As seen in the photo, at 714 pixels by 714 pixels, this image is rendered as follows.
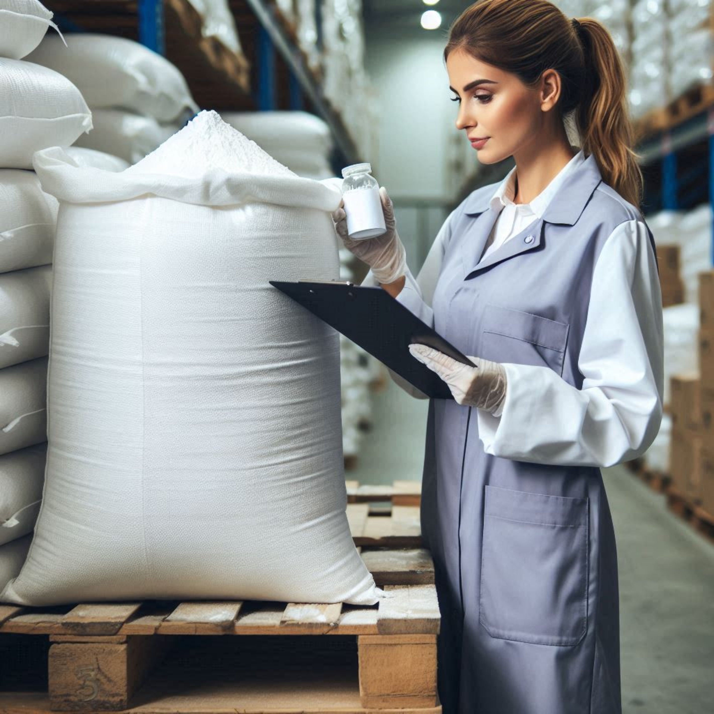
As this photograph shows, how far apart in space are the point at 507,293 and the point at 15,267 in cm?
93

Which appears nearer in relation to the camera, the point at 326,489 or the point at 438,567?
the point at 326,489

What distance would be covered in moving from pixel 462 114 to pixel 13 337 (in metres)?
0.96

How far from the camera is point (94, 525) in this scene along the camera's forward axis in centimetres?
140

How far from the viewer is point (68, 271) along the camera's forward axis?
1.44 metres

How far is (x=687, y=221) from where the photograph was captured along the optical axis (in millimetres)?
5965

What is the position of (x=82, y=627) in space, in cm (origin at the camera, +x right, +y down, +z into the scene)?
(-44, 43, 135)

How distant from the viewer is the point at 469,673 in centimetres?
164

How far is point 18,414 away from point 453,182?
1542 cm

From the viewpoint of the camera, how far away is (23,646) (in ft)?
5.36

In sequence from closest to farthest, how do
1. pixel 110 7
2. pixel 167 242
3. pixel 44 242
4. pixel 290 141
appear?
1. pixel 167 242
2. pixel 44 242
3. pixel 110 7
4. pixel 290 141

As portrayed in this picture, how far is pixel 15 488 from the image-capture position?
1.54 m

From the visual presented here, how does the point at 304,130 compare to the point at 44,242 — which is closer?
the point at 44,242

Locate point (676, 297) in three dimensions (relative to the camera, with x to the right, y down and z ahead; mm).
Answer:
(2340, -434, 6227)

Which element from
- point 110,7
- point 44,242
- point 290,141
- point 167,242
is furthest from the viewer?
point 290,141

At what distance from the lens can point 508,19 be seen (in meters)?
1.62

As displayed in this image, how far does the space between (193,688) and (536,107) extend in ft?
4.12

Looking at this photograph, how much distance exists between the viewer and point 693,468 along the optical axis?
15.7 ft

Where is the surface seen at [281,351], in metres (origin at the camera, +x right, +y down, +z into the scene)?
(-0.13, -0.01, 1.44)

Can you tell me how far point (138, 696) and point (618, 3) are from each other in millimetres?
6339

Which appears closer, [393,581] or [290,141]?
[393,581]

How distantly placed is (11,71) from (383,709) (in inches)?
51.0

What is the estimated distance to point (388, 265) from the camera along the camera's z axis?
191 centimetres
